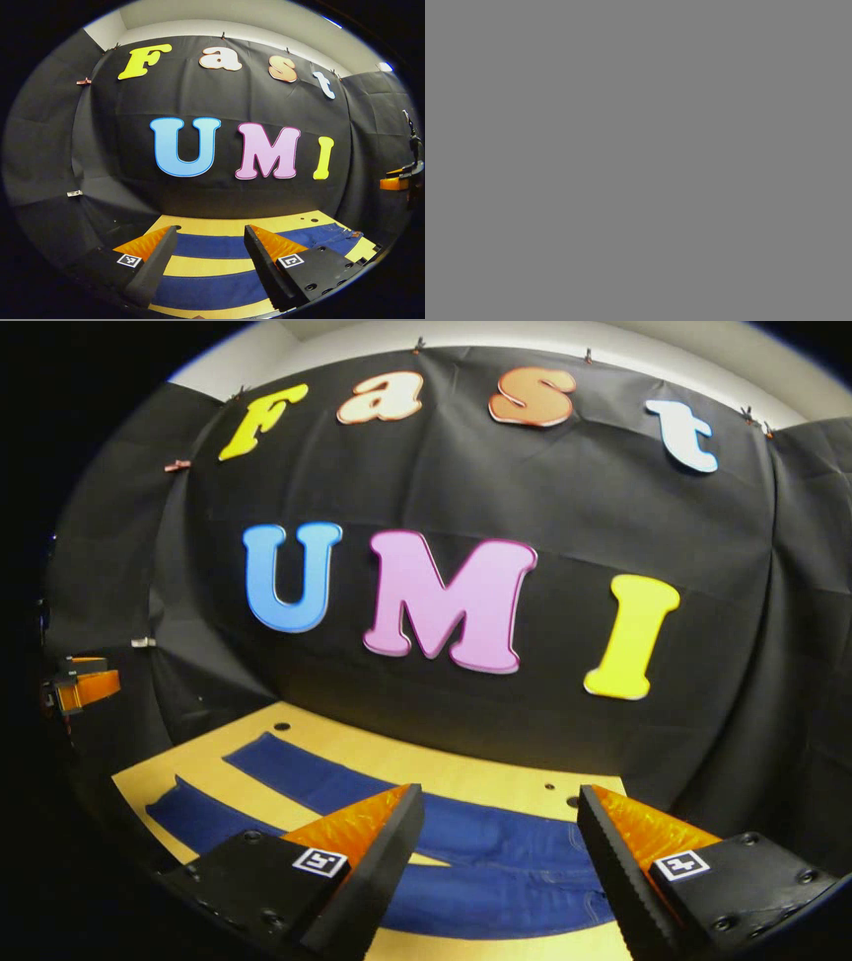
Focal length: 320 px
Compute the depth of the jeans seen at (477,866) in camera coordinates. 40.2 cm.
What's the depth of the spot at (665,842) in this frame? 6.0 cm.
Report the point-to-point distance between the spot at (360,656) and the spot at (295,443). 71.5 cm.
How far does the camera sit from the spot at (295,443)? 67.5 cm.
Roughly how far is the jeans seen at (477,866) from the spot at (369,459) in the actual scene? 95.9 cm.
